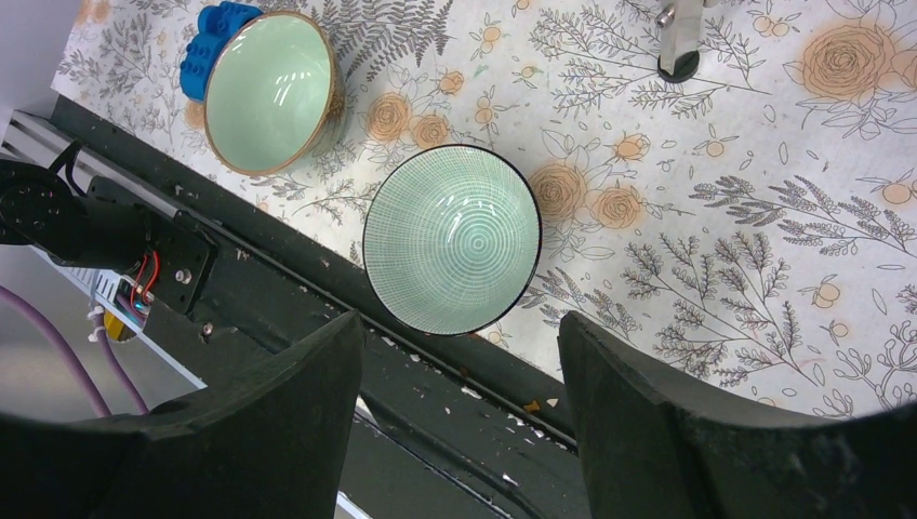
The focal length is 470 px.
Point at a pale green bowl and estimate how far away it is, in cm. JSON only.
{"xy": [453, 222], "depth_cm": 30.5}
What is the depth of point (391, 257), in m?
0.30
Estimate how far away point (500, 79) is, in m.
0.33
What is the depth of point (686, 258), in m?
0.28
